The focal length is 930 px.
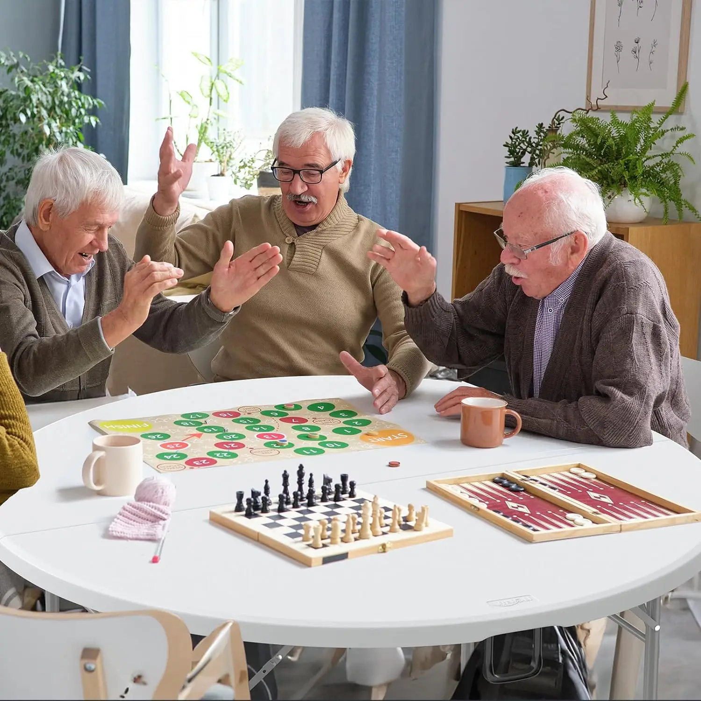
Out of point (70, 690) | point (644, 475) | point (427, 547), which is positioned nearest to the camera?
point (70, 690)

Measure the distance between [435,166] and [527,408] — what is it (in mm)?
2686

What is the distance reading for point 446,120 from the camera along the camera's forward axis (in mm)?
4215

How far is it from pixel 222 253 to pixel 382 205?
94.2 inches

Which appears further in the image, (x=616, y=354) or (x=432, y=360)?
(x=432, y=360)

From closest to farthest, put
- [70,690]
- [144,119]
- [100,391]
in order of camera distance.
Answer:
[70,690], [100,391], [144,119]

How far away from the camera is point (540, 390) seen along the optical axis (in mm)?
2016

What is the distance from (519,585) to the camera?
115 centimetres

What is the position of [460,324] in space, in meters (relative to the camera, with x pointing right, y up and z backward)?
(0.26, 0.06, -2.17)

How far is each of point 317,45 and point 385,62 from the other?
479 millimetres

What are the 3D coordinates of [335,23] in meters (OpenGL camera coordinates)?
(-0.07, 1.55, -4.41)

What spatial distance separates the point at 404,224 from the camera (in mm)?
4332

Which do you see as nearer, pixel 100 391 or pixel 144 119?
pixel 100 391

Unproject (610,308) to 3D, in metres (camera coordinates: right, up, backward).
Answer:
(0.52, 0.08, -1.84)

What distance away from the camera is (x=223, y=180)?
5.41 m

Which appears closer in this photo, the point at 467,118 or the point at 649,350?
the point at 649,350

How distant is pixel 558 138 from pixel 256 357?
143 centimetres

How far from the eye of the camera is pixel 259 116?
5738 mm

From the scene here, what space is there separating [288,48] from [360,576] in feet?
15.7

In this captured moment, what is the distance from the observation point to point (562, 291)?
6.43 feet

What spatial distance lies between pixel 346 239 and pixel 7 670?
5.44 ft

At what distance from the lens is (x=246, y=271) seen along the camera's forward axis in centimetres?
215

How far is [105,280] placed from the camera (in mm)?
2244
